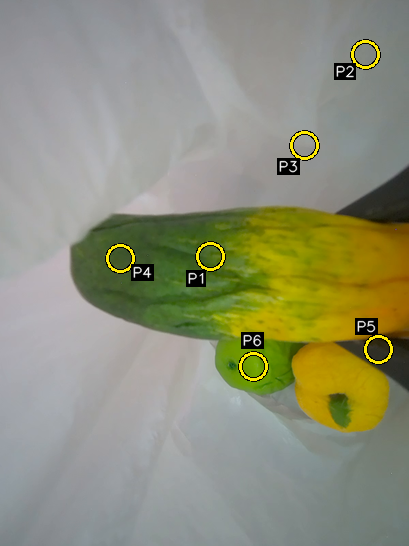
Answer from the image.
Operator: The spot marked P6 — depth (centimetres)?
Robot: Approximately 20.8 centimeters.
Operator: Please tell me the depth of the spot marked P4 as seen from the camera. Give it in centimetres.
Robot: Roughly 7.1 centimeters.
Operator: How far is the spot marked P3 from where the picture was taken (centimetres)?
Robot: About 22.8 centimeters from the camera.
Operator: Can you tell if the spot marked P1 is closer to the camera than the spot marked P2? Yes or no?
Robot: Yes.
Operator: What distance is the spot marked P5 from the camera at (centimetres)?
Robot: Depth: 6.4 centimeters.
